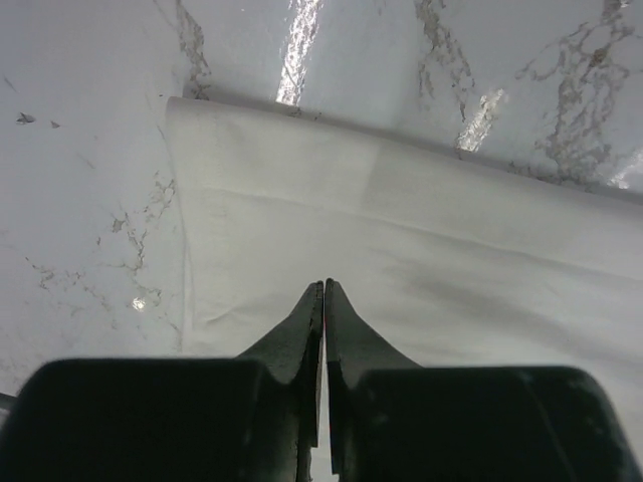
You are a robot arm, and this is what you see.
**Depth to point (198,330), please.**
27.5 centimetres from the camera.

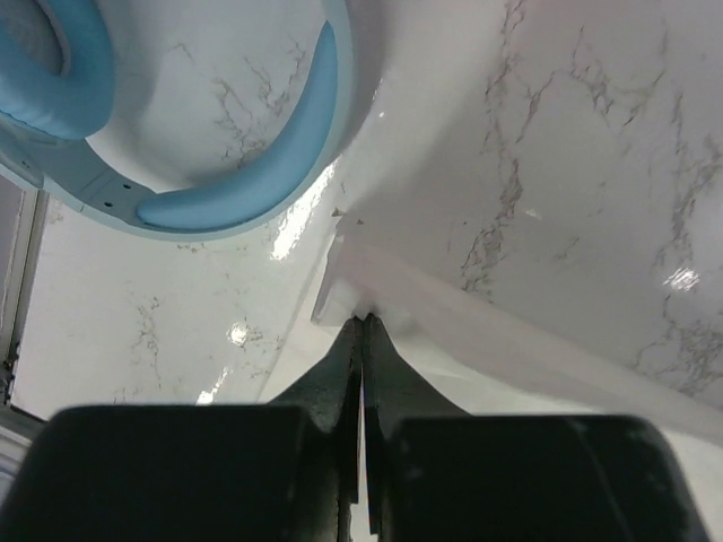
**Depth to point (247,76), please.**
24.3 centimetres from the camera.

